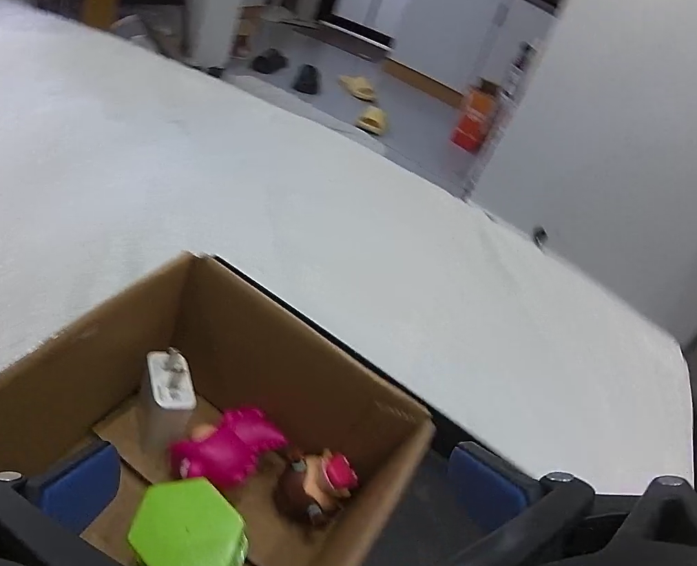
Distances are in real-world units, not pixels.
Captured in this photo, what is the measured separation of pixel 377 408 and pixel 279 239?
257 millimetres

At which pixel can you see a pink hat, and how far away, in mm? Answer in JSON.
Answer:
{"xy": [341, 472], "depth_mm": 249}

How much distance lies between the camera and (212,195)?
0.488m

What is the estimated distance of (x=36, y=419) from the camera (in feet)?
0.667

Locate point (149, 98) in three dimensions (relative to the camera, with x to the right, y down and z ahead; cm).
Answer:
(-25.5, -24.9, 61.4)

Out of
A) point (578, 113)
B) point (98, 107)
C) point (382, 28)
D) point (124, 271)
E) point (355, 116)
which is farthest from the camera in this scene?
point (382, 28)

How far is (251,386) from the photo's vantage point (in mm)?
274

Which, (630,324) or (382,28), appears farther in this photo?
(382,28)

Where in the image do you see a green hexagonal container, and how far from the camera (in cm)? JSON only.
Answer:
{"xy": [189, 532], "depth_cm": 18.8}

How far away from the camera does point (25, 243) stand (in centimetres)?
35.2

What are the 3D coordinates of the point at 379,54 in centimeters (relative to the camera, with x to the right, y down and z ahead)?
(20.0, -129.5, 271.6)

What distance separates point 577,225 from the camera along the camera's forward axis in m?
1.429

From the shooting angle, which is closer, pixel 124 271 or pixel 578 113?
pixel 124 271

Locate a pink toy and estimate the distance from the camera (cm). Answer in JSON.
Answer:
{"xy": [231, 443], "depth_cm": 24.5}

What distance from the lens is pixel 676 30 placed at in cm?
103.2

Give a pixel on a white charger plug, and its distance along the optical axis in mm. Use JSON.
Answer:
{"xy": [169, 394], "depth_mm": 241}

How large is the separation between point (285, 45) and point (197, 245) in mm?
2233

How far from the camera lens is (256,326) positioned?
258 mm

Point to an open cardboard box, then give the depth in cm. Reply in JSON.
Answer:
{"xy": [48, 391], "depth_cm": 20.5}

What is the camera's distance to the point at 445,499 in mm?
312

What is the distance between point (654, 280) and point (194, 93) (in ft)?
4.424

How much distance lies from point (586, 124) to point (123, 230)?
1304mm
